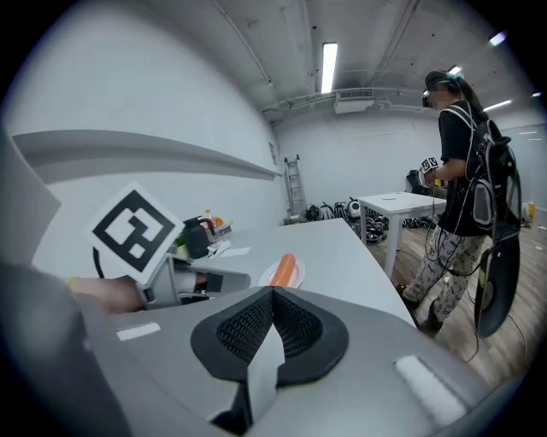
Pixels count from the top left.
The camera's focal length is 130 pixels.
lens-to-point 239,337 distance: 6.2 cm
depth to point 169,285: 7.9 cm
point 304,218 depth (from camera): 276.4 cm
depth reading for point 326,209: 286.0 cm
direct distance point 231,260–point 326,209: 274.5 cm
lens-to-point 302,259 distance: 41.7 cm
point 302,259 to point 239,337 straight line: 37.9 cm
